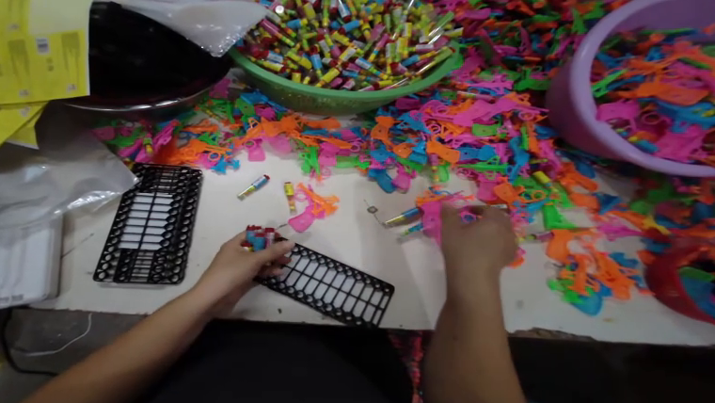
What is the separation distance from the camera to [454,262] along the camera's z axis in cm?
35.1

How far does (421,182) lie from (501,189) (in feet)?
0.375

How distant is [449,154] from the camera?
522 millimetres

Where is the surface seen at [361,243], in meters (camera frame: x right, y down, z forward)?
(0.000, 0.078, 0.446)

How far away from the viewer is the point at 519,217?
53.0cm

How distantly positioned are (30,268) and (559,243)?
716 mm

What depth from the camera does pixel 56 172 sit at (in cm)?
33.2

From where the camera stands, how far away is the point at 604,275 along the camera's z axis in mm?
532

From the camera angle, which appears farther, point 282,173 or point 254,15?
point 282,173

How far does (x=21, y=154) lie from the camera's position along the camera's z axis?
33.5 cm

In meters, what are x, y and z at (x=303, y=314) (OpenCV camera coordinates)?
(-0.071, 0.188, 0.383)

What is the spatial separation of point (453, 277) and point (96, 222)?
0.445 metres

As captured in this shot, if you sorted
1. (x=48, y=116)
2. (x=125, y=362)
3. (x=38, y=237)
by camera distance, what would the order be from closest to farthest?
(x=125, y=362) → (x=38, y=237) → (x=48, y=116)

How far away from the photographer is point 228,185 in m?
0.417

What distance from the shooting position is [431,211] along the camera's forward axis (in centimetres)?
46.1

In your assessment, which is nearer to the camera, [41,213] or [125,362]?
[125,362]

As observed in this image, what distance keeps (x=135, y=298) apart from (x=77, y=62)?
375 mm

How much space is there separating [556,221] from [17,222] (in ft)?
2.497

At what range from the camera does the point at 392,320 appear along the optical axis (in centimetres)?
41.6

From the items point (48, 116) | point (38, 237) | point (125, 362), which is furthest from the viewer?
point (48, 116)

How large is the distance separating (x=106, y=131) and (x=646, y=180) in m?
0.904

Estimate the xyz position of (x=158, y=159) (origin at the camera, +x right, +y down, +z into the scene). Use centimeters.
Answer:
(-29.6, -8.2, 38.7)

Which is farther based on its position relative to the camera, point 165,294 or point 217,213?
point 217,213
